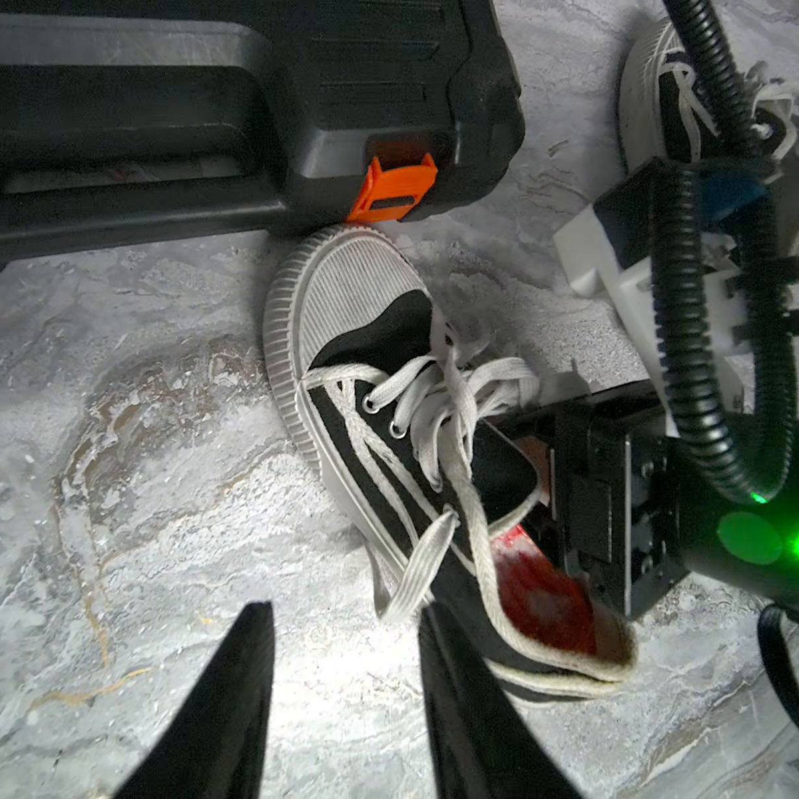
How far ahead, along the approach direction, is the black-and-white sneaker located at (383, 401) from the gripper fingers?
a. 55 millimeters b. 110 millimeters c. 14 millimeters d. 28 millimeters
b
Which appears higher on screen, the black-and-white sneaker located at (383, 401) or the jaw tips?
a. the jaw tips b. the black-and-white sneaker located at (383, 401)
b
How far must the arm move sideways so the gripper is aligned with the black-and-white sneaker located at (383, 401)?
Right 15 millimeters.
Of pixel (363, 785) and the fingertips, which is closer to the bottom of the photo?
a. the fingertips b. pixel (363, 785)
b
